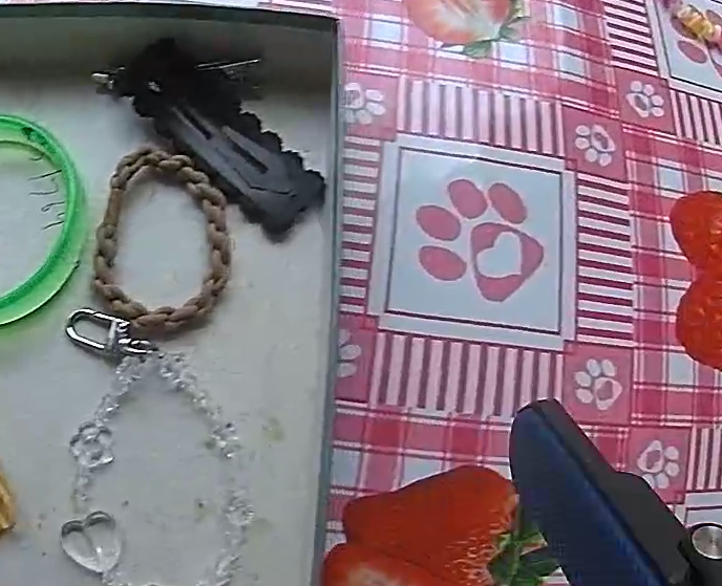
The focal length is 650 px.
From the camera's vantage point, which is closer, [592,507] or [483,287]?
[592,507]

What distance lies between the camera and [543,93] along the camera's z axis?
0.815 ft

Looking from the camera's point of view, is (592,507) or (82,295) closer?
(592,507)

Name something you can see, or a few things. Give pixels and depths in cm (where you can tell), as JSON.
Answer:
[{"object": "black hair clip", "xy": [231, 139], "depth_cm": 21.5}, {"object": "clear bead chain", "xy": [157, 496]}, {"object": "braided tan band", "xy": [165, 239]}, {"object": "shallow grey box", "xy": [315, 255], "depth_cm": 21.5}]

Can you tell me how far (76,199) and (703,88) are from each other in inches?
10.82

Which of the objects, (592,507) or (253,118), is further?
(253,118)

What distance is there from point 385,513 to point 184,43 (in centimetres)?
17.5

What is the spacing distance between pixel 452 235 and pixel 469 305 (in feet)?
0.084

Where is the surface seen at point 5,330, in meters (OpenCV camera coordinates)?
(-0.115, 0.015, 0.190)

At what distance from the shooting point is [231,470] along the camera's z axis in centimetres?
19.3

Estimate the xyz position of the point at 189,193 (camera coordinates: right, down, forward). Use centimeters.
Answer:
(-5.8, -3.4, 21.2)

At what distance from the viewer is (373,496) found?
202mm

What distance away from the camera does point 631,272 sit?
23.6 centimetres

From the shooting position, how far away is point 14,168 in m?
0.204

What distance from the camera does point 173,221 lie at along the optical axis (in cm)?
20.9

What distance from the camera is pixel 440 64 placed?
246mm

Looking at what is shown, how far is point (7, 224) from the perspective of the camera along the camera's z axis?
199 millimetres

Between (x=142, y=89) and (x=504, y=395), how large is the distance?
16.3cm
